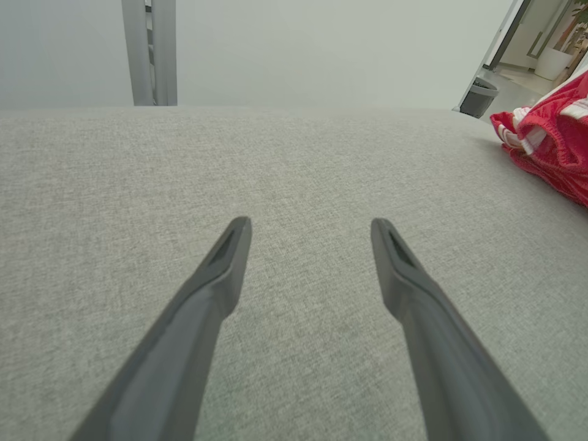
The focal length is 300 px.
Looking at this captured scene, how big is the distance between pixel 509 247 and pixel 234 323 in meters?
0.21

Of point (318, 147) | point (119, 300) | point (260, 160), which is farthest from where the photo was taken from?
point (318, 147)

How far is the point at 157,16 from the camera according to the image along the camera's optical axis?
464 millimetres

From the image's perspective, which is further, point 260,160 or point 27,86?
point 27,86

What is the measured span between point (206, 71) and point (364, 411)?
23.57 inches

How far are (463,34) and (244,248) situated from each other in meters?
1.02

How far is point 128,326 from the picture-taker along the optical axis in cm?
12.3

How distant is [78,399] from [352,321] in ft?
0.37

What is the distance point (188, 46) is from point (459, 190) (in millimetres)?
504

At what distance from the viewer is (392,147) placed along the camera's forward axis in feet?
0.99

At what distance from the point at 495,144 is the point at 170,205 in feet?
1.41

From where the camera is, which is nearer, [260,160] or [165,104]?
[260,160]

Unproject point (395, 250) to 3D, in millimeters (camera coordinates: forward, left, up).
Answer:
(88, -30, -9)

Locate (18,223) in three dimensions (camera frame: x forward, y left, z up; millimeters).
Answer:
(147, 138, -2)

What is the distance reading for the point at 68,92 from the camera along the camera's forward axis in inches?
18.54

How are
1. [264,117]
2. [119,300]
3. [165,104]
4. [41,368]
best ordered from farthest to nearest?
[165,104] > [264,117] > [119,300] > [41,368]

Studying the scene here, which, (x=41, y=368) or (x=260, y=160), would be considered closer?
(x=41, y=368)

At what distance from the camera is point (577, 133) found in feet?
0.91

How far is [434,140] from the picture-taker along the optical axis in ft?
1.15

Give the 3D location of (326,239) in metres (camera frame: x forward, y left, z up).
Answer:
(0.180, -0.020, -0.011)

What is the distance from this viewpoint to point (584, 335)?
17.3cm

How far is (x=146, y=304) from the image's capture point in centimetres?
13.0

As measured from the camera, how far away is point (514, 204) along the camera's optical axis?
0.883 feet
